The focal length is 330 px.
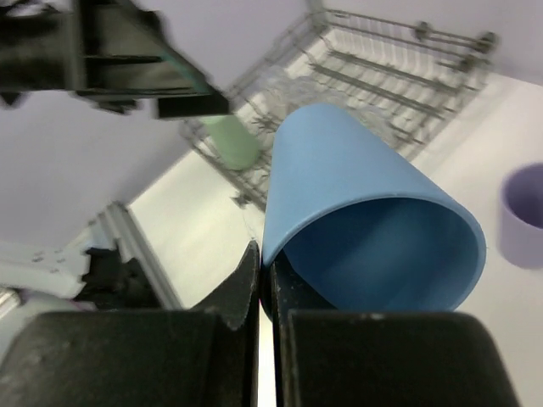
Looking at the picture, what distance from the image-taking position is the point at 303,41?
34.75 inches

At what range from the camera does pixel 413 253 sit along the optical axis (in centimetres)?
16.1

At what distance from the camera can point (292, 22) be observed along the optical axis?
0.85 metres

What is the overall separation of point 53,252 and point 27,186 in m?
0.30

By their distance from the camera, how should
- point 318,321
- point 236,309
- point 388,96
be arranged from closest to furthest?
point 318,321 → point 236,309 → point 388,96

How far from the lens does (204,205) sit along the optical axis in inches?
27.61

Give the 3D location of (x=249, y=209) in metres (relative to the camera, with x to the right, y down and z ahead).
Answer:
(-0.039, 0.011, 0.647)

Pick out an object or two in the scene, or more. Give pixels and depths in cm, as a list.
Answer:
- green cup (231, 140): 63.6 cm

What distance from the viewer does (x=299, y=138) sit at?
17.5cm

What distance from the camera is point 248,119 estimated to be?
0.79 metres

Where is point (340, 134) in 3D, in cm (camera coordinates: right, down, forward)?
(3.5, -3.4, 16.2)

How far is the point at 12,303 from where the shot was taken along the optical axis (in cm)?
76.8

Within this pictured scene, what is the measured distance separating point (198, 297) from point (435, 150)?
48.3 cm

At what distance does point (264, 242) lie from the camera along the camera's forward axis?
0.427 ft

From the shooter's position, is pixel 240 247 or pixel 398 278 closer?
pixel 398 278

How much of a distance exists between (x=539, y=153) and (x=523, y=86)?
0.479 ft

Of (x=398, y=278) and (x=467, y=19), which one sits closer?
(x=398, y=278)

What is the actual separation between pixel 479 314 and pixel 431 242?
13.50 inches
